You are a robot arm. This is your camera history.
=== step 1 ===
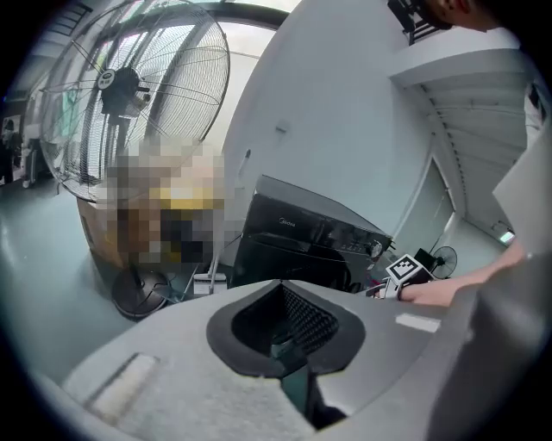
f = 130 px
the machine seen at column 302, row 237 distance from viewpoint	14.6 in
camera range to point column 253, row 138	34.4 in
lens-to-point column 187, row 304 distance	2.5 in
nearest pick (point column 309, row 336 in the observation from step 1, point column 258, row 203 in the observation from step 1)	Point column 309, row 336 in the observation from step 1
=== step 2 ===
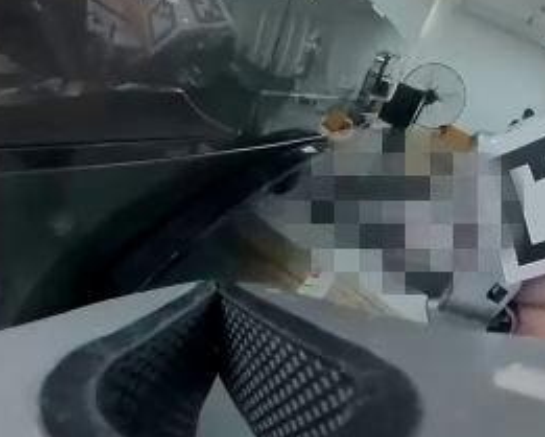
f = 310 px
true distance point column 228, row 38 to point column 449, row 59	206.9 in
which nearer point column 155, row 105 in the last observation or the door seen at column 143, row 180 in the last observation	Point column 155, row 105 in the last observation
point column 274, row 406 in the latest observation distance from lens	3.6 in
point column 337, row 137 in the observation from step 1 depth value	37.0 in
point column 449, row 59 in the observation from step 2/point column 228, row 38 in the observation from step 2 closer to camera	Point column 228, row 38 in the observation from step 2
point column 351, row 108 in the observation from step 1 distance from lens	33.2 in
